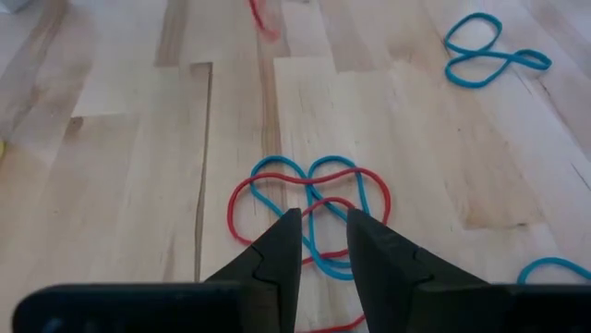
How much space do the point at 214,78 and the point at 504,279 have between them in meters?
0.20

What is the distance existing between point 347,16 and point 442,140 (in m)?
0.14

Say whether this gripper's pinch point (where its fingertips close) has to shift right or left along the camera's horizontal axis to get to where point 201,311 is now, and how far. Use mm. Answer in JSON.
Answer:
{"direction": "left", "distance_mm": 21}

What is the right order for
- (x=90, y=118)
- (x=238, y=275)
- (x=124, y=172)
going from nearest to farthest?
(x=238, y=275)
(x=124, y=172)
(x=90, y=118)

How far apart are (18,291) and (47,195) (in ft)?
0.16

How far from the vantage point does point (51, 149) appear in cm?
17.2

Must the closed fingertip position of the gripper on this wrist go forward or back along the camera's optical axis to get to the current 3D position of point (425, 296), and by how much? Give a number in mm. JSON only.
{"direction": "back", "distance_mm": 55}

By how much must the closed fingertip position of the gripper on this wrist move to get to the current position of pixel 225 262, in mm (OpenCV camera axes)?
(-44, 24, 29)

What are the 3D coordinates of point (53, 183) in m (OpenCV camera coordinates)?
(-0.132, 0.008, 0.160)

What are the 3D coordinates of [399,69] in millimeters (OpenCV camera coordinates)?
(72, -70, 211)

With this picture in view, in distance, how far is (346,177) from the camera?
0.16 metres

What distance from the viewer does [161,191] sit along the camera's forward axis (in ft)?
0.52

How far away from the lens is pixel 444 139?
0.586 feet

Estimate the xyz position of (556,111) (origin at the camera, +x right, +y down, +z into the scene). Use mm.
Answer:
(167, -37, 191)

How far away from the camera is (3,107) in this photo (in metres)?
0.19

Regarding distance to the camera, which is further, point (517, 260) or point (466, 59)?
point (466, 59)

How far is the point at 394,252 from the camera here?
0.07 metres

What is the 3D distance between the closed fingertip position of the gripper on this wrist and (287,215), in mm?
18

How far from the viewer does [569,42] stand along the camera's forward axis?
0.23 m

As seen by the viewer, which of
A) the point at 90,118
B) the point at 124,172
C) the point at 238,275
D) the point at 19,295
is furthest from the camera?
the point at 90,118

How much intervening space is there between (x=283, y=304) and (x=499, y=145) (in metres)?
0.17

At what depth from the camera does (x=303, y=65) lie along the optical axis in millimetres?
213

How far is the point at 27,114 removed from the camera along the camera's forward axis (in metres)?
0.19

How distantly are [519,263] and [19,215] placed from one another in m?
0.25

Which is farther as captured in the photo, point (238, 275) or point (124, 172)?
point (124, 172)

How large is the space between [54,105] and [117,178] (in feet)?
0.26
